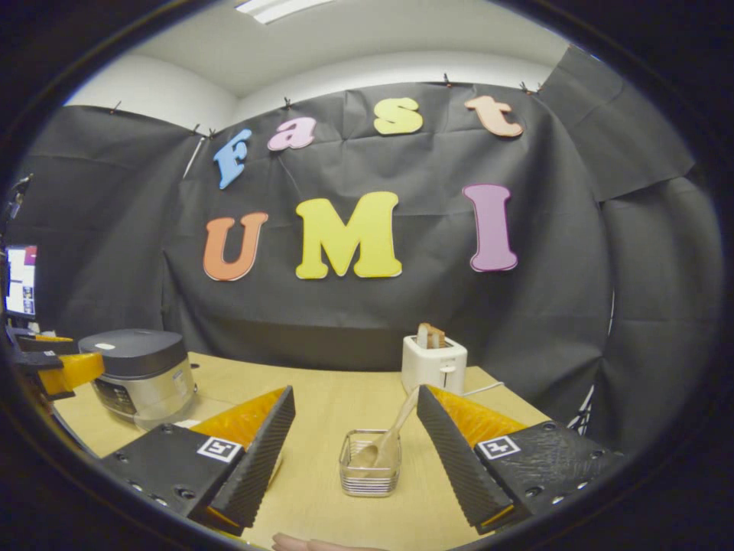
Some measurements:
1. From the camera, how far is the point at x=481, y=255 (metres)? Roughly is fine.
Maybe 0.54 m.
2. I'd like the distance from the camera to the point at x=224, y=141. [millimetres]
The depth is 725 mm.
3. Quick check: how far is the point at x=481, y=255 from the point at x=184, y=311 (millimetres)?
Roughly 940 mm in a straight line.
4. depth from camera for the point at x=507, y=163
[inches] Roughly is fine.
Around 19 in.
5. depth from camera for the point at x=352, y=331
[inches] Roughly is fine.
It's roughly 24 in from the lens.
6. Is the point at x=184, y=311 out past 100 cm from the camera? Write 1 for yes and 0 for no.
0
